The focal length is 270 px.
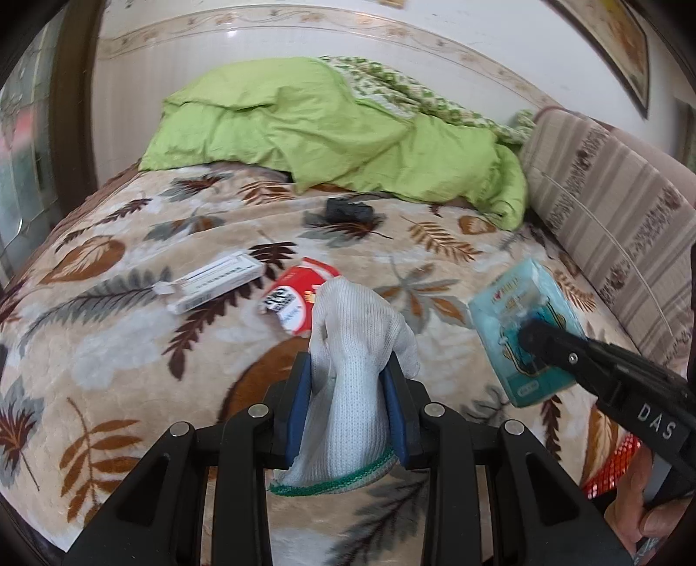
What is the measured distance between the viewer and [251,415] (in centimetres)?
7.6

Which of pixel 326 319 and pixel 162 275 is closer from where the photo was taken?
pixel 326 319

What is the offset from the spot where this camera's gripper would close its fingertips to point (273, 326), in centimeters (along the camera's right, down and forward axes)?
(-7.0, 0.0, 11.8)

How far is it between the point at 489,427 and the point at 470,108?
1.157m

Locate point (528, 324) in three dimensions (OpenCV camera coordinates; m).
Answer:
(0.099, 0.019, 0.122)

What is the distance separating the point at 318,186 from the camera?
56.5 centimetres

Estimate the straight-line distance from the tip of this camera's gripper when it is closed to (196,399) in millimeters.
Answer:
131

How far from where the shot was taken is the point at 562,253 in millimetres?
605

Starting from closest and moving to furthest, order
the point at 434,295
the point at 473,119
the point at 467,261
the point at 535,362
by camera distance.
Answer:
the point at 535,362
the point at 434,295
the point at 467,261
the point at 473,119

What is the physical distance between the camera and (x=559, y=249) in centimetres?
62.2

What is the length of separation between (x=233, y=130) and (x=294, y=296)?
1.562 feet

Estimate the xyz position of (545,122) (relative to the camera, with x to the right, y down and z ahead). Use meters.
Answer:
(0.590, -0.500, 0.511)

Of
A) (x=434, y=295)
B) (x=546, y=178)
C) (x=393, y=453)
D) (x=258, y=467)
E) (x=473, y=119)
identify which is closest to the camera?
(x=258, y=467)

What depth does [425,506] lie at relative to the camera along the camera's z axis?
13.6cm

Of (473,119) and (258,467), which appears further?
(473,119)

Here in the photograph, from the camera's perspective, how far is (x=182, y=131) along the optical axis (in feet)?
1.593

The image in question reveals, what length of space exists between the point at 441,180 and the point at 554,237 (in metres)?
0.480

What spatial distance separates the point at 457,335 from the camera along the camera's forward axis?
0.930 feet

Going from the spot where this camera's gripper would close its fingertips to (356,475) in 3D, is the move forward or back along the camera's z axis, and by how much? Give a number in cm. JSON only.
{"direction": "back", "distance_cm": 5.4}

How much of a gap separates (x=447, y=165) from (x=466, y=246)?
0.274m

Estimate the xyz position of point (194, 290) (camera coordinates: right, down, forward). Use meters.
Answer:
(-0.148, 0.000, 0.230)

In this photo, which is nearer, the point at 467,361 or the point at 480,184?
the point at 467,361

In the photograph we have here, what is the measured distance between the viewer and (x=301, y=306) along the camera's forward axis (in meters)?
0.242

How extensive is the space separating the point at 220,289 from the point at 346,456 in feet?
0.719

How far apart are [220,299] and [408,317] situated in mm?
206

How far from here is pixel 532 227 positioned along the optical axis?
70.9 centimetres

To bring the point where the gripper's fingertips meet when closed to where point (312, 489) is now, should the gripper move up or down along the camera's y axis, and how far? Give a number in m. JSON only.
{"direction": "down", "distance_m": 0.039}
